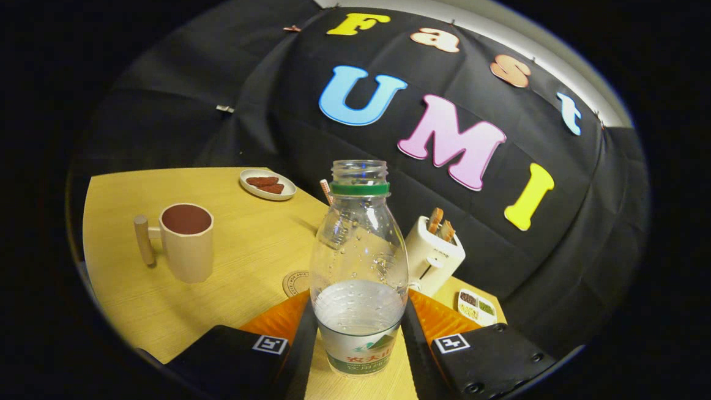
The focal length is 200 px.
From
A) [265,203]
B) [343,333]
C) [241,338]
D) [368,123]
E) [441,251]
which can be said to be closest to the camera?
[241,338]

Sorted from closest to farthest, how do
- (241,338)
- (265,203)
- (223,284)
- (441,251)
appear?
(241,338), (223,284), (441,251), (265,203)

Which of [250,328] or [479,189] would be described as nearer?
[250,328]

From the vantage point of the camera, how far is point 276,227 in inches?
18.69

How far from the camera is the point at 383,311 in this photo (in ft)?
0.303

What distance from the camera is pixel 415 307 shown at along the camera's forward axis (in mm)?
104

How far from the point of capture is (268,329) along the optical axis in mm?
77

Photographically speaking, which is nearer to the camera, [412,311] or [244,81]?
[412,311]

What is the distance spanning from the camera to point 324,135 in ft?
2.430

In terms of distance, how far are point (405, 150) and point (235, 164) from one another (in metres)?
0.866

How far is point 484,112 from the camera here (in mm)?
560

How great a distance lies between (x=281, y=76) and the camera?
778 mm

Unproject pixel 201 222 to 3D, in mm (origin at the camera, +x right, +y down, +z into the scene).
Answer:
(-234, 34, 235)

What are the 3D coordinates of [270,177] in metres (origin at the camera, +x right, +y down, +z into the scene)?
(-0.340, -0.108, 0.745)

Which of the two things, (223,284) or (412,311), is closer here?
(412,311)

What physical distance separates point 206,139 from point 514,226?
4.884 ft

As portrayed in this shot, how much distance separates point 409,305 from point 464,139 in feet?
2.214

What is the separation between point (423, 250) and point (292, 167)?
667mm

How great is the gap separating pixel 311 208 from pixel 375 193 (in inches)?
23.76

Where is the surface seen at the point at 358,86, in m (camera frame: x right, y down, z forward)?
(0.006, -0.517, 0.676)

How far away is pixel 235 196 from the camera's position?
20.63 inches

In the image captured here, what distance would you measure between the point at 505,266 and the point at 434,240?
56.2cm

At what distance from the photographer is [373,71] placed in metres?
0.650
